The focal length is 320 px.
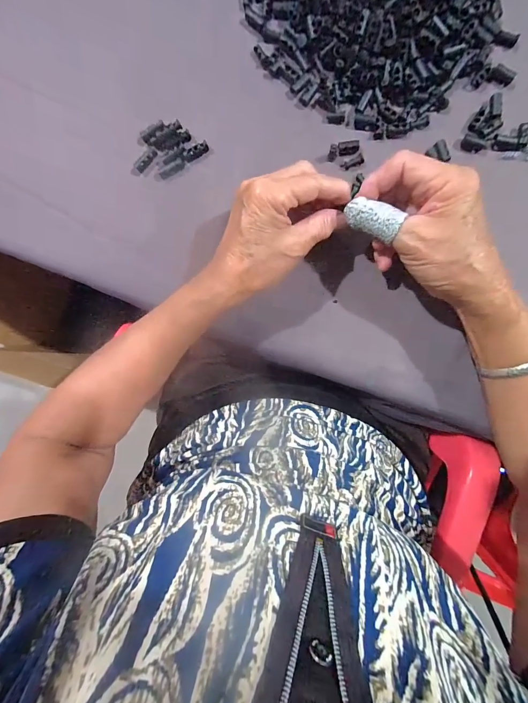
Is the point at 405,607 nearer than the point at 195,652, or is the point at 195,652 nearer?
the point at 195,652

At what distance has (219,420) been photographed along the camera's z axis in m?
0.327

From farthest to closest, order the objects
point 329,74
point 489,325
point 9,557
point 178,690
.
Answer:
point 329,74 > point 489,325 > point 9,557 > point 178,690

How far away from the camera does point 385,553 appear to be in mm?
226

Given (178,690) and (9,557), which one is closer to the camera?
(178,690)

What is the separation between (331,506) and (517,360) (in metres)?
0.178

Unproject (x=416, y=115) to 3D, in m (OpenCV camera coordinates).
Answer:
(0.135, -0.208, 0.281)

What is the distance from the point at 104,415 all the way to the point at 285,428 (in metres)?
0.165

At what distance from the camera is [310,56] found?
0.276m

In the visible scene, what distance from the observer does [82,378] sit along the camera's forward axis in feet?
0.880

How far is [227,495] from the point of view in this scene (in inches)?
9.05

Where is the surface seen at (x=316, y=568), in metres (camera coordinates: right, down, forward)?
(0.033, 0.136, 0.200)

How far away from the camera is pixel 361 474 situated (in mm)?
299

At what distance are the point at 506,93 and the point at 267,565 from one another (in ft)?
2.312

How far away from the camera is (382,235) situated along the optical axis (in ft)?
0.773

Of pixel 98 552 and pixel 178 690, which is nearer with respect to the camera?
pixel 178 690

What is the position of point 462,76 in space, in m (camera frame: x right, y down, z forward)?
(0.170, -0.236, 0.274)

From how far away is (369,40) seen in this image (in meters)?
0.267

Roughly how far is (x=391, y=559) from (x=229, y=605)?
120 mm

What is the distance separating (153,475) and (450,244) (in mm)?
340

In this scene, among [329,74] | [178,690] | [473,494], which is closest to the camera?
[178,690]

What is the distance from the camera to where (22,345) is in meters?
0.745

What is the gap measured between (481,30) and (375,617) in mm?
445
